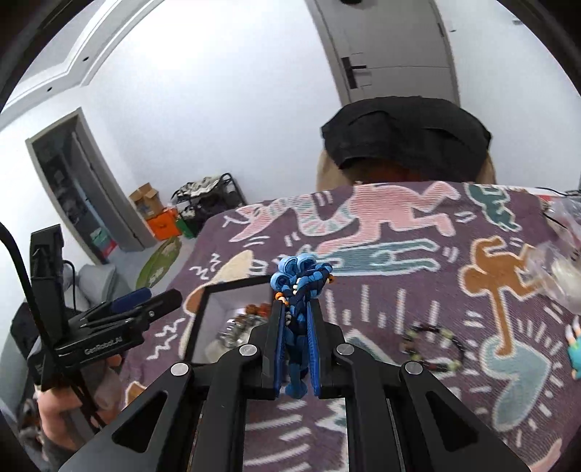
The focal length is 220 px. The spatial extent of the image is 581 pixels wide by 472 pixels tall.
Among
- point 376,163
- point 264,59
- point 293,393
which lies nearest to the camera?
point 293,393

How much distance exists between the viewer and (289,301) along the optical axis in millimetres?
120

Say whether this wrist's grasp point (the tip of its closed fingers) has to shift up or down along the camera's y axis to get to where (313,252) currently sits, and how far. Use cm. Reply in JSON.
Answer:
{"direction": "up", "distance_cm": 3.2}

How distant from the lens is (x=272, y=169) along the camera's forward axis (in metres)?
1.730

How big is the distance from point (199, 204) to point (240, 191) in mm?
393

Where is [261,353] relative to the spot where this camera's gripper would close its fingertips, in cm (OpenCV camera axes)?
(-1.4, 0.3, -4.9)

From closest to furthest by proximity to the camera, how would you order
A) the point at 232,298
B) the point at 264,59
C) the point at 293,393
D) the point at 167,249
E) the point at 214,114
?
1. the point at 293,393
2. the point at 232,298
3. the point at 264,59
4. the point at 214,114
5. the point at 167,249

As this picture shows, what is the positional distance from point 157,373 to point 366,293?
0.330 m

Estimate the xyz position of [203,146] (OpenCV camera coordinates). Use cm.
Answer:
(-77.5, -88.8, 166.3)

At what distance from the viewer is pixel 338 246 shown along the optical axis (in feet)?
1.149

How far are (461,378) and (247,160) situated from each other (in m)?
1.860

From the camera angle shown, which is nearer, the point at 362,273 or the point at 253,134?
the point at 362,273

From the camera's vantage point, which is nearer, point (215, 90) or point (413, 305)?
point (413, 305)

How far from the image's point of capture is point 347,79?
112.4 centimetres

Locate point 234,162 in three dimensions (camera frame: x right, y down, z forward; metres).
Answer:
(-0.503, -0.736, 1.735)

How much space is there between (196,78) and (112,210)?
6.267ft

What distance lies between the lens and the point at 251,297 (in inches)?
11.46

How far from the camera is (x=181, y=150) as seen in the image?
1709 millimetres

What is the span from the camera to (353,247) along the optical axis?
1.111ft

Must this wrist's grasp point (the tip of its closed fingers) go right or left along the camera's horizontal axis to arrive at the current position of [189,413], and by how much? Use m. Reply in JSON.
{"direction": "left", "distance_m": 0.034}

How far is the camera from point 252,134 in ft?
5.053

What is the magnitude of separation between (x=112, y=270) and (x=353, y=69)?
2.074 meters

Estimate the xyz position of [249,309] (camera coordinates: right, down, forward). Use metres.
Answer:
(-0.059, 0.078, 0.284)

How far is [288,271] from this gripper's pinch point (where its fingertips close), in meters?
0.024

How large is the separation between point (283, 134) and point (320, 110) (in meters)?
0.335

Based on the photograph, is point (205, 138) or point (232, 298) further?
point (205, 138)

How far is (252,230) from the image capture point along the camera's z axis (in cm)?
46.4
